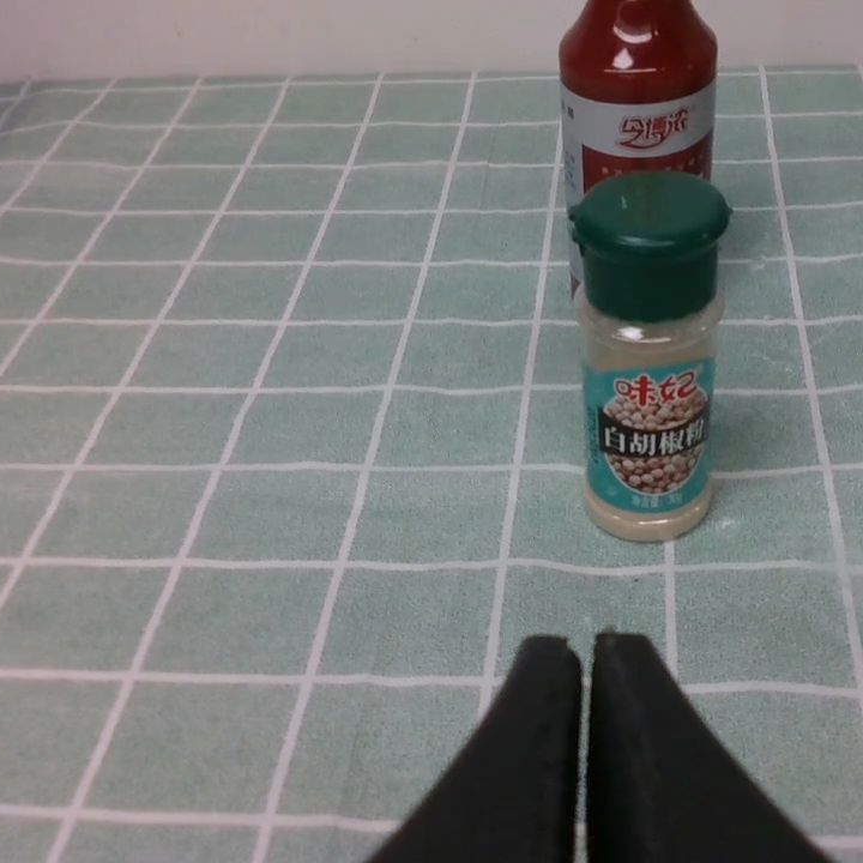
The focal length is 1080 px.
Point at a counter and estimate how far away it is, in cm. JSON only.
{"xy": [148, 502], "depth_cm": 33.9}
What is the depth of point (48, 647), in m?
0.30
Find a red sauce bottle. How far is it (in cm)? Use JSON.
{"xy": [638, 107], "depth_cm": 33.3}
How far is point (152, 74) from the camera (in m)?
0.58
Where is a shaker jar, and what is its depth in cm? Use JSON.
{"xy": [646, 358], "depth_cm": 27.0}
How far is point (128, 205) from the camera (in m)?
0.48
